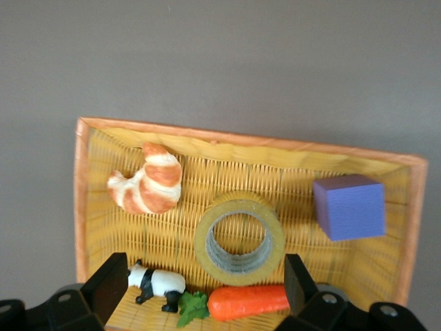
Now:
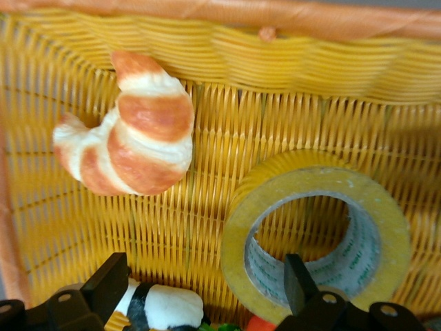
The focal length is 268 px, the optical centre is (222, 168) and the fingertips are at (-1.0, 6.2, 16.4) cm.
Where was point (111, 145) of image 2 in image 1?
[141, 188]
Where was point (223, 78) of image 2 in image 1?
[197, 153]
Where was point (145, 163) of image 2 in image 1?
[158, 197]
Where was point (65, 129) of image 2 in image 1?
[115, 179]
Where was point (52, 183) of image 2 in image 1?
[106, 207]
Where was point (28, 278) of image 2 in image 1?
[88, 260]
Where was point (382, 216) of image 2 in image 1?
[269, 222]
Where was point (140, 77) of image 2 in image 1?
[156, 156]
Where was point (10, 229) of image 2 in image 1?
[84, 231]
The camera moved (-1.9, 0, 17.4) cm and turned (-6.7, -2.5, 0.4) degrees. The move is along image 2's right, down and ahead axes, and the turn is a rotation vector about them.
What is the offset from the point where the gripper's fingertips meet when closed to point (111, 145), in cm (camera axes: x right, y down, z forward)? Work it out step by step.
In image 1: (141, 188)
Lens distortion: small
Without the rotation = (141, 188) rotated by (6.7, 2.5, -0.4) degrees = (154, 157)
Shift in x = 154 - 111 = 43 px
Pixels from centre = 154 - 222 = -68 px
Depth = (focal length × move right - pixels from centre × move ahead) / shift = (268 × (-1.9) - (-68) × 17.4) / 43 = (-509.2 - (-1183.2)) / 43 = 674 / 43 = 15.7 cm
Right of the camera = (x - centre x) × depth / focal length = (111 - 222) × 15.7 / 268 = -6.5 cm
Down from the camera = (y - centre y) × depth / focal length = (145 - 168) × 15.7 / 268 = -1.3 cm
Offset = (right, down, depth) - fingertips = (-6.5, -1.3, 15.7) - (-1.0, 6.2, 16.4) = (-5.5, -7.5, -0.7) cm
Between the fingers? no
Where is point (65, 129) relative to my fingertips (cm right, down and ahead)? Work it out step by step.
In image 1: (115, 179)
Lens distortion: small
Without the rotation = (115, 179) rotated by (6.7, 2.5, -0.4) degrees = (128, 148)
Shift in x = 128 - 65 = 63 px
Pixels from centre = 128 - 222 = -94 px
Depth = (focal length × move right - pixels from centre × move ahead) / shift = (268 × (-1.9) - (-94) × 17.4) / 63 = (-509.2 - (-1635.6)) / 63 = 1126.4 / 63 = 17.9 cm
Right of the camera = (x - centre x) × depth / focal length = (65 - 222) × 17.9 / 268 = -10.5 cm
Down from the camera = (y - centre y) × depth / focal length = (129 - 168) × 17.9 / 268 = -2.6 cm
Offset = (right, down, depth) - fingertips = (-10.5, -2.6, 17.9) - (-1.0, 6.2, 16.4) = (-9.5, -8.8, 1.5) cm
Between the fingers? no
